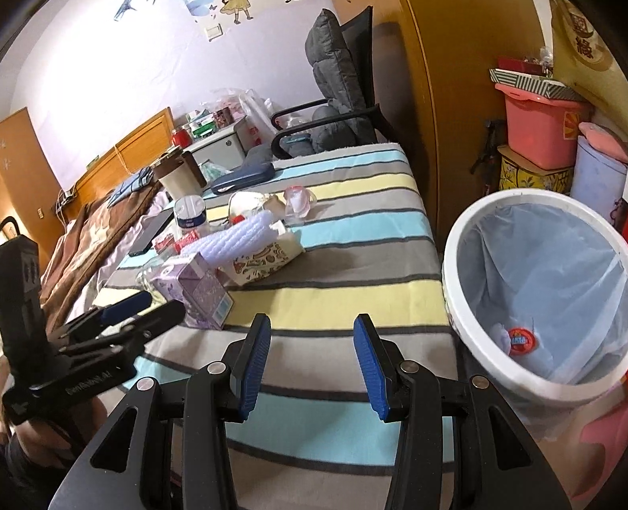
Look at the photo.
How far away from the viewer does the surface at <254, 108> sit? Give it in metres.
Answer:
The camera is 1.02 m from the surface at <254, 108>.
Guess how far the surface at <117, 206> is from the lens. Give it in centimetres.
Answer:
The depth is 89 cm.
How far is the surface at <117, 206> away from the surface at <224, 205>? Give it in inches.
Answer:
36 in or so.
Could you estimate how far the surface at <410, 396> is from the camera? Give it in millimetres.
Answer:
64 mm, roughly.
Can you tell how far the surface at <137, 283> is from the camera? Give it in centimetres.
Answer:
Around 34 cm.
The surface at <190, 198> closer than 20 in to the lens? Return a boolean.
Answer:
true
